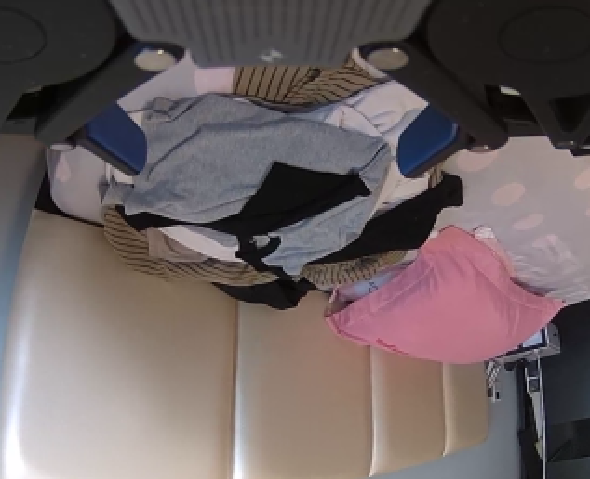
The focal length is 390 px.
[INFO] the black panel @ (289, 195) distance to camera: 48.4 cm
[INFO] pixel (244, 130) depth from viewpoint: 43.1 cm
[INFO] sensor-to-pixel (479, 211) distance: 67.7 cm
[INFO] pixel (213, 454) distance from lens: 66.4 cm
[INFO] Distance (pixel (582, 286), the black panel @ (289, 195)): 115.2 cm
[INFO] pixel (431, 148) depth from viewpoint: 10.7 cm
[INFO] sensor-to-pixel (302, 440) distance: 78.8 cm
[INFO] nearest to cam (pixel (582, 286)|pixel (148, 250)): Pixel (148, 250)
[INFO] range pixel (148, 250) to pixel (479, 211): 60.7 cm
